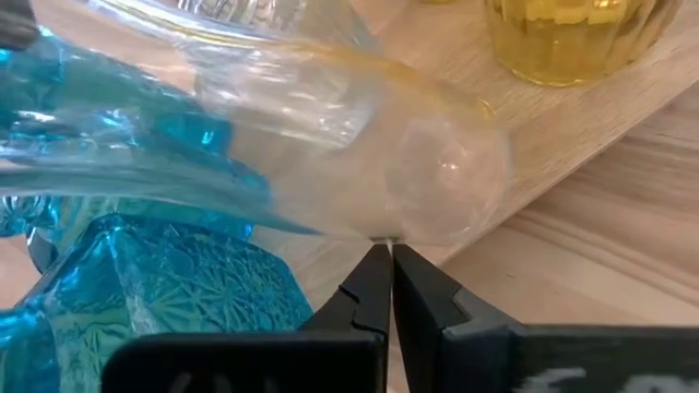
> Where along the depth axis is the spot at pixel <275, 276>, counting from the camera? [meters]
about 0.158m
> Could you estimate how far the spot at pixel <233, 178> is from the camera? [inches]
about 5.9in
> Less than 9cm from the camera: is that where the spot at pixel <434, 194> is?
no
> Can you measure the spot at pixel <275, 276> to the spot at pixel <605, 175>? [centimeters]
about 16.1cm
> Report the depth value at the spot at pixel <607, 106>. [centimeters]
about 13.2cm
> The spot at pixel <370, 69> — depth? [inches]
about 6.4in
